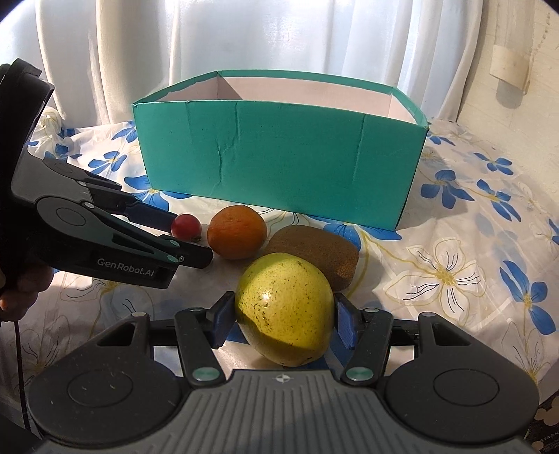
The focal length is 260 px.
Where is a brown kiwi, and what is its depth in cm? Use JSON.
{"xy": [321, 251], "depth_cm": 17.1}
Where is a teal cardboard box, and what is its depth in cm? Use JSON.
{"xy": [280, 157], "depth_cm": 21.8}
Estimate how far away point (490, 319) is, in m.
0.165
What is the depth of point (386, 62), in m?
0.447
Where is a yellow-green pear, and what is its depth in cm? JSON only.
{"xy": [285, 307], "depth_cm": 10.9}
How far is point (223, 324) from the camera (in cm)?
9.9
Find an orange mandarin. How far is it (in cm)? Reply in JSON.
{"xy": [237, 231], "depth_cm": 19.1}
